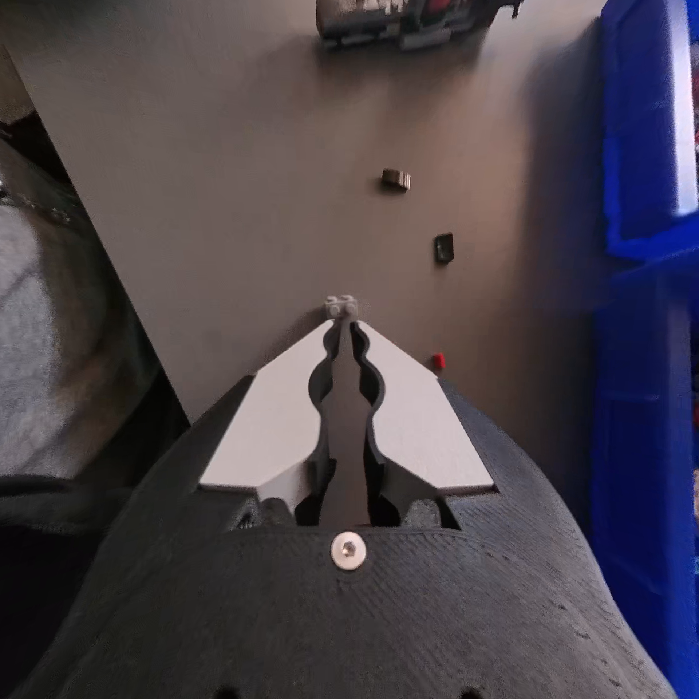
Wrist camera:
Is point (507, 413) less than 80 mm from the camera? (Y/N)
N
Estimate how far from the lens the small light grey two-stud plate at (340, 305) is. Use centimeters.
16.4 cm from the camera.
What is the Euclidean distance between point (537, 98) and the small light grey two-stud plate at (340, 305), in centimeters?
My estimate is 20.0 cm.
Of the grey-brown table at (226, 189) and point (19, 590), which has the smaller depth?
Point (19, 590), I think.
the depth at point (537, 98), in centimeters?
It's roughly 19.8 cm from the lens.
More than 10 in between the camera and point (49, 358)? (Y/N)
N
